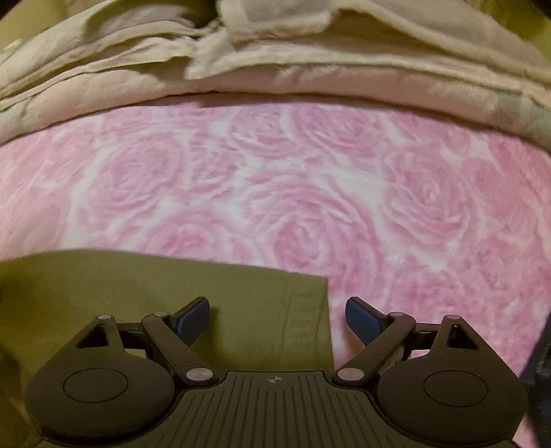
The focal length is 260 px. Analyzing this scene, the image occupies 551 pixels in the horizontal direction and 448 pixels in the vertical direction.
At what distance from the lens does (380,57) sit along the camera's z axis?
24.1 cm

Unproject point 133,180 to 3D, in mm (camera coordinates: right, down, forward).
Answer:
(-146, -61, 233)

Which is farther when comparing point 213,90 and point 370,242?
point 213,90

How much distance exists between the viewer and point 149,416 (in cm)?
4.0

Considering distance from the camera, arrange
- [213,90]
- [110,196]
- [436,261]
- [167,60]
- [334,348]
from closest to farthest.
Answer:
[334,348] < [436,261] < [110,196] < [167,60] < [213,90]

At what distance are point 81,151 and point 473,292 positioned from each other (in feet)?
1.571

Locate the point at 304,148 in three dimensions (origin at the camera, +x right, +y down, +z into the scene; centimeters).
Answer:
(3.0, -9.4, 25.4)

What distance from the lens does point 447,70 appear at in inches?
9.23

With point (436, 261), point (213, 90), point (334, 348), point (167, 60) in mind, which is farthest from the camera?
point (213, 90)

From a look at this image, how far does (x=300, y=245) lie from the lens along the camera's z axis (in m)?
0.198

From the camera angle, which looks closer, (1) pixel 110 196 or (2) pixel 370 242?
(2) pixel 370 242

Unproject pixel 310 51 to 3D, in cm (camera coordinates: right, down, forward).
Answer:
(4.2, -22.5, 24.6)

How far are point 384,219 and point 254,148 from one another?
14.6 centimetres

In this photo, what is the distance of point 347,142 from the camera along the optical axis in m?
0.260

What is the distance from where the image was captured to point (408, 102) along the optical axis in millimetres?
291

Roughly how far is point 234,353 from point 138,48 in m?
0.381

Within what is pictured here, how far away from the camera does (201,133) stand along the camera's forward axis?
266mm

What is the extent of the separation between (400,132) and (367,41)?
0.126 meters

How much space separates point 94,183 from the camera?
0.766 ft

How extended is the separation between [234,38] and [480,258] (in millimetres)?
360

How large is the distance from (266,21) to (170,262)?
0.941 ft

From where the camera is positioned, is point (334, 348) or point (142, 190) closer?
point (334, 348)

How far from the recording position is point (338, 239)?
0.201m
